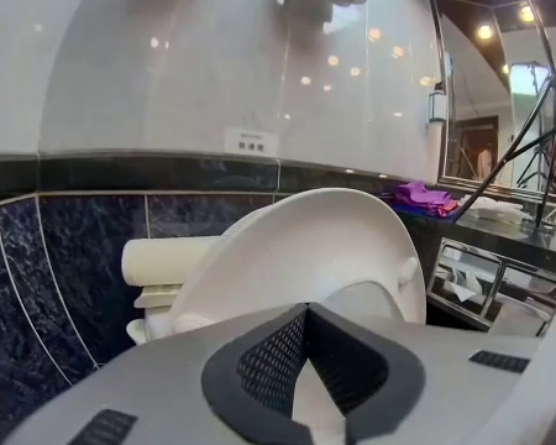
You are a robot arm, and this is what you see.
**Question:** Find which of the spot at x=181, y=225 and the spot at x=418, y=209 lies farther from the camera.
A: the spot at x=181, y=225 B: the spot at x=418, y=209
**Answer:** B

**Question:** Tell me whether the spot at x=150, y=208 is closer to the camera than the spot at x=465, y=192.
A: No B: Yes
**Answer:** B

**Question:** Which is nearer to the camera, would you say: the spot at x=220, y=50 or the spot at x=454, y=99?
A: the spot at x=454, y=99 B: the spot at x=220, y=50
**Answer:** B

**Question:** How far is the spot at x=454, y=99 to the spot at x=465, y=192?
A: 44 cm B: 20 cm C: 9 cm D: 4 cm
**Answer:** A

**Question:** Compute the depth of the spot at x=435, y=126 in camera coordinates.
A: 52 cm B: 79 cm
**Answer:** A

